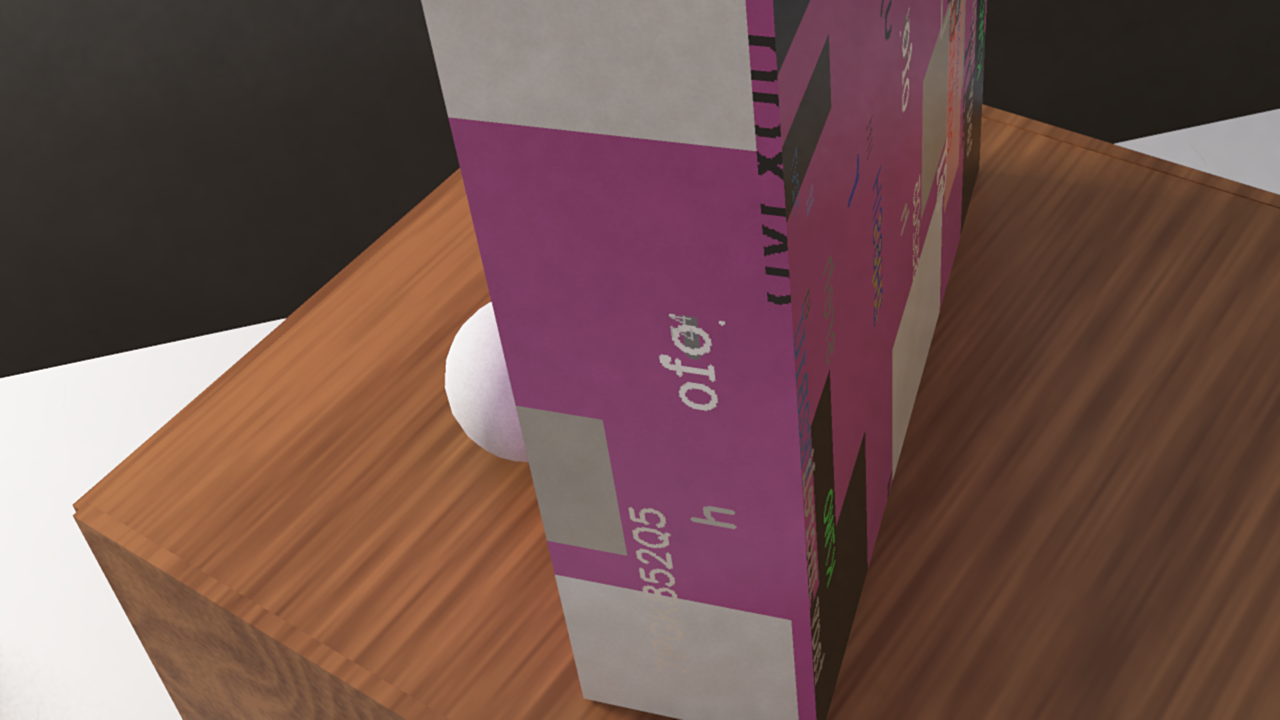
depth at point <197, 599> (millimeters): 414
point <35, 49> vs point <1042, 111> closest: point <35, 49>
camera distance point <138, 305> minus point <1177, 699> (millimeters): 803
camera-nearest of point <1079, 145> and point <1210, 384>: point <1210, 384>
line length point <197, 599> to point <35, 49> (millimeters): 700
Euclidean distance point <138, 305> to point <1079, 145> (millimeters): 824
